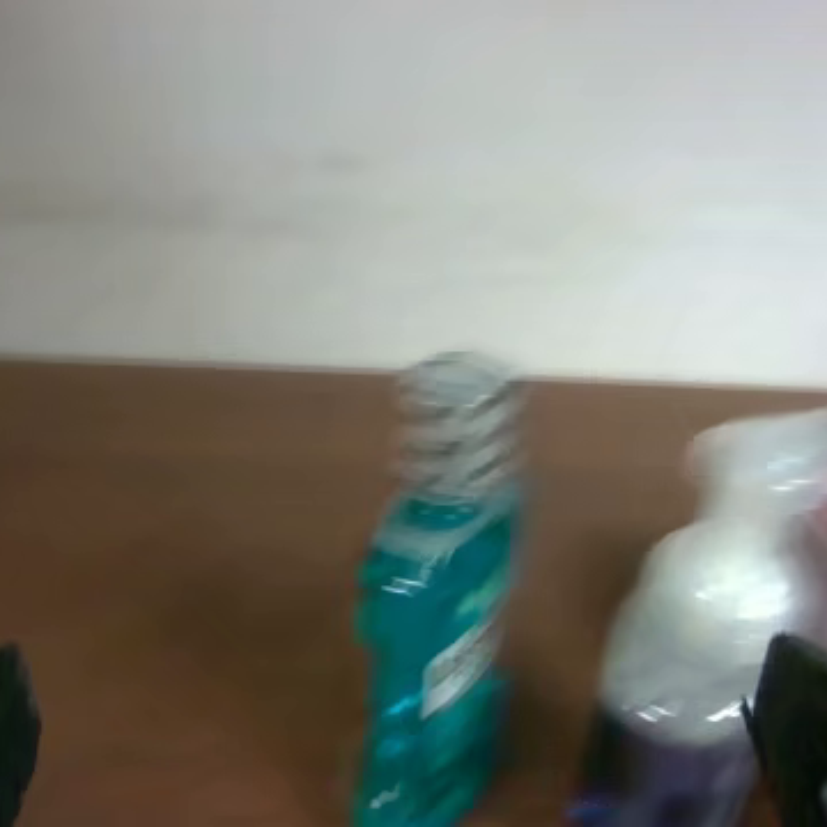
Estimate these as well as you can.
the teal mouthwash bottle at x=437, y=563 left or right of hand: right
the teal mouthwash bottle at x=437, y=563 depth (from camera) (m): 0.205
